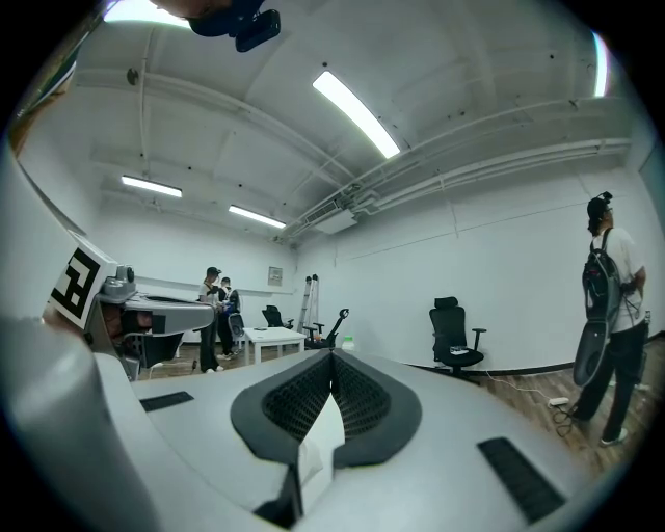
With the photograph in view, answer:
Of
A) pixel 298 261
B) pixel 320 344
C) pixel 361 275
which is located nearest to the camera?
pixel 320 344

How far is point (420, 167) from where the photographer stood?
227.9 cm

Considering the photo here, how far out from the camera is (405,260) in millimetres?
2583

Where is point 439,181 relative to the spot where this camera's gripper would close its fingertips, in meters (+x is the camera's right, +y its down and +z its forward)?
(1.568, -1.346, 1.754)

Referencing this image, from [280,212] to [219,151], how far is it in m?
1.924

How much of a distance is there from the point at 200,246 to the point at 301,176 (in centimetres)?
285.0

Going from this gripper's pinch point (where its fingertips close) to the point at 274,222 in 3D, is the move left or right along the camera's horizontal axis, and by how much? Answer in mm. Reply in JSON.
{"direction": "left", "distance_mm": 1216}

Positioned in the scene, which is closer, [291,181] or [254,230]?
[291,181]

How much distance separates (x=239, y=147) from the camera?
6.187 feet

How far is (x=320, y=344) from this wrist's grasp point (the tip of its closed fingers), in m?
2.758

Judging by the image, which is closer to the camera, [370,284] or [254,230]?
[370,284]

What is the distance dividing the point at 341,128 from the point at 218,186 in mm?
2609

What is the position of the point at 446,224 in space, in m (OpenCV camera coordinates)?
(1.837, -0.713, 2.159)

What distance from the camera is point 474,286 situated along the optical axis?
69.17 inches

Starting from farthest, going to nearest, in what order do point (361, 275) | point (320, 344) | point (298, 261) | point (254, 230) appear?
1. point (298, 261)
2. point (254, 230)
3. point (361, 275)
4. point (320, 344)

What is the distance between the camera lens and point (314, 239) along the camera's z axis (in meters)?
4.524

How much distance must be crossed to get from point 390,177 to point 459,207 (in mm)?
1276

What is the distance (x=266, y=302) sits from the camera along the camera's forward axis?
409.3 cm

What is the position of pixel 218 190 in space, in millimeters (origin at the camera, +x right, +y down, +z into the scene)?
(-2429, -1662, 2666)

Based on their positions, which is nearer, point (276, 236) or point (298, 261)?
point (276, 236)

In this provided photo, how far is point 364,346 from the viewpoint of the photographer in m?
2.843

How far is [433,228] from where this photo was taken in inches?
90.69

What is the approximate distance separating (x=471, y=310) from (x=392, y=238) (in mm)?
1796

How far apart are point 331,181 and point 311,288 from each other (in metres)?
2.581

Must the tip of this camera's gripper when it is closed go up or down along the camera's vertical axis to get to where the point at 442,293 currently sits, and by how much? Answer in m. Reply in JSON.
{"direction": "down", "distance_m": 0.324}

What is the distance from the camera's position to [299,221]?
12.307 feet

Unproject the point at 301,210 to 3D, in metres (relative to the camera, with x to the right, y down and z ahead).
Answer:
(-0.772, -1.441, 3.665)
